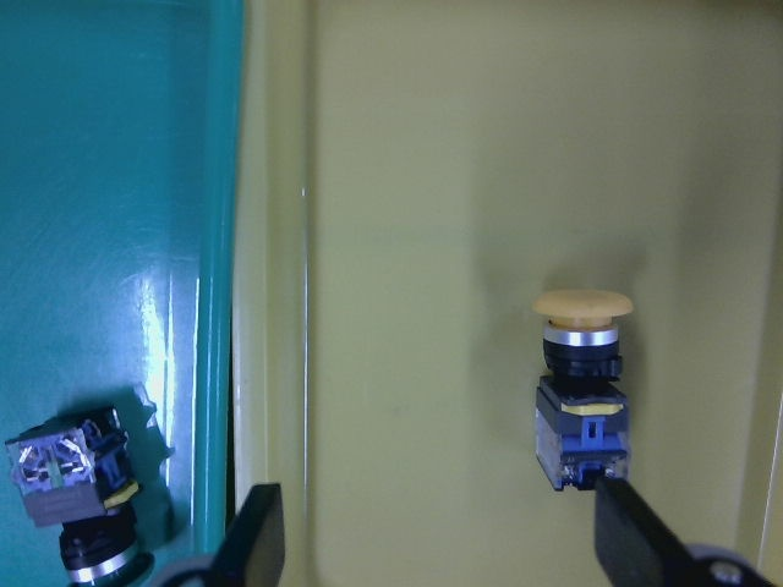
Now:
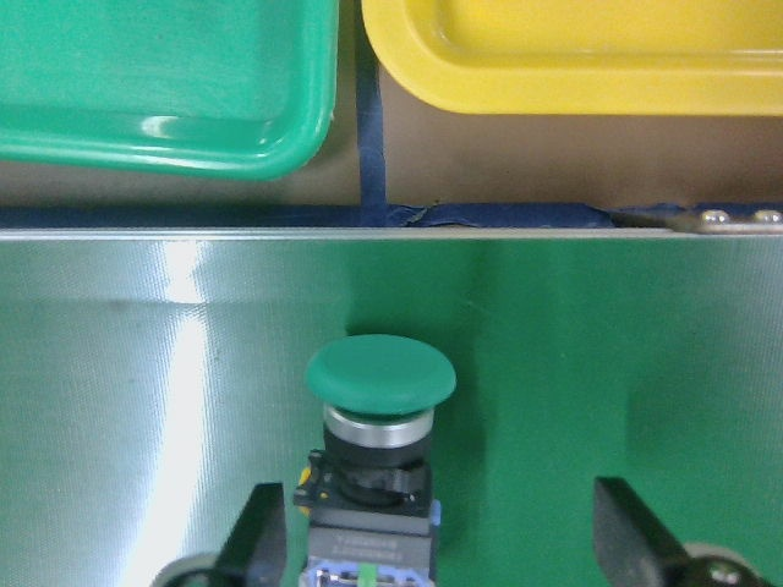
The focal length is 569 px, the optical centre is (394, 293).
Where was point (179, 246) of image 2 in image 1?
out of view
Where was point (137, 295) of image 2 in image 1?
out of view
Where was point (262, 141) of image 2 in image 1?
out of view
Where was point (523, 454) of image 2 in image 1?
out of view
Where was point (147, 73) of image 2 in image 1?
out of view
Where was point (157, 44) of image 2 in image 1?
out of view
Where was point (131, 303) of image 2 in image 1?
out of view
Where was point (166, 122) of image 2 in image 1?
out of view
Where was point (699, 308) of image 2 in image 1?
out of view
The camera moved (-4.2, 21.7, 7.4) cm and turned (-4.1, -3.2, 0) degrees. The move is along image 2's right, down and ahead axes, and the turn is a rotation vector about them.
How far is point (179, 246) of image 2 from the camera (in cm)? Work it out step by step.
In image 1: out of view, so can't triangulate
Depth ≈ 16.3 cm
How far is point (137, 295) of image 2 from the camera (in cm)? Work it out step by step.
In image 1: out of view, so can't triangulate
Depth ≈ 16.8 cm
